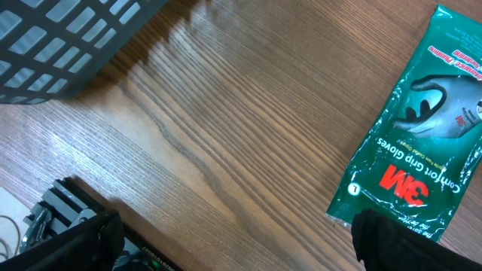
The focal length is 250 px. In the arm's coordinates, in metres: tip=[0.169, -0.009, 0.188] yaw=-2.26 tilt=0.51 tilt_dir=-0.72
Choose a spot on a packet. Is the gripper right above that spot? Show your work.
Packet: pixel (410, 169)
Going straight down, the gripper lands at: (237, 172)
Error right in the image ~ 0.204 m
Error up in the image ~ 0.005 m
Image right, in the arm's axes = (cos(yaw), sin(yaw)) = (cos(-2.26), sin(-2.26)) = (-0.636, -0.772)
Image up, in the arm's axes = (-sin(yaw), cos(yaw)) = (0.772, -0.636)
Move = error right * image right + error up * image up = 0.204 * (-0.636, -0.772) + 0.005 * (0.772, -0.636) = (-0.126, -0.161) m
Target = tip + move = (0.169, -0.009) + (-0.126, -0.161) = (0.043, -0.170) m
Length of the move = sqrt((-0.126)**2 + (-0.161)**2) = 0.204 m
Lined up (within 0.02 m)? 0.204 >= 0.02, so no
